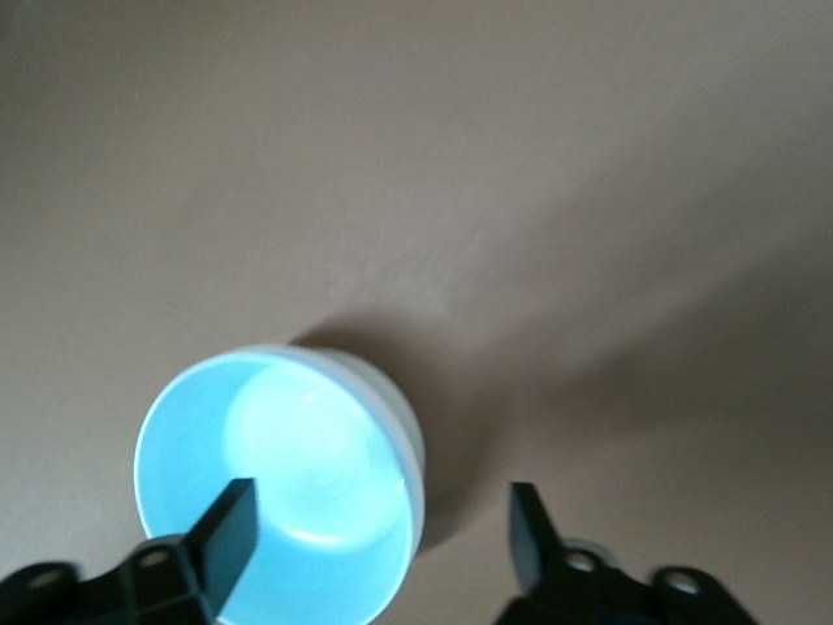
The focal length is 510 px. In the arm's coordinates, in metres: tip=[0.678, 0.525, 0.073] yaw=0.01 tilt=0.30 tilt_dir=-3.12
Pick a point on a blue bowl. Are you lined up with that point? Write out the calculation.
Blue bowl: pixel (280, 482)
Going straight down, the gripper lands at: (408, 469)
Error right in the image ≈ -0.072 m
Error up in the image ≈ -0.026 m
Image right, in the arm's axes = (cos(yaw), sin(yaw)) = (cos(0.01), sin(0.01)) = (1.000, 0.010)
Image up, in the arm's axes = (-sin(yaw), cos(yaw)) = (-0.010, 1.000)
Move = error right × image right + error up × image up = -0.072 × (1.000, 0.010) + (-0.026) × (-0.010, 1.000) = (-0.072, -0.027) m
New position = tip + move = (0.678, 0.525) + (-0.072, -0.027) = (0.606, 0.498) m
Length of the move = √((-0.072)² + (-0.027)²) = 0.077 m
Lined up (within 0.02 m)? 0.077 ≥ 0.02, so no
